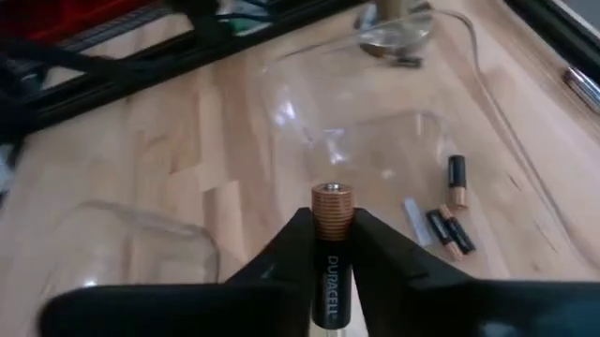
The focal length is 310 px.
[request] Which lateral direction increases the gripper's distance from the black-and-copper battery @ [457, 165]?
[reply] left
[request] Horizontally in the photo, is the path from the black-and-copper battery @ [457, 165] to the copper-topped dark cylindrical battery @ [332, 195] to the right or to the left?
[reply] left
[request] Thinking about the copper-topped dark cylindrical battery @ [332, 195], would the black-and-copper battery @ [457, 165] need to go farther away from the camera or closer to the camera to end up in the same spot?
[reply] closer
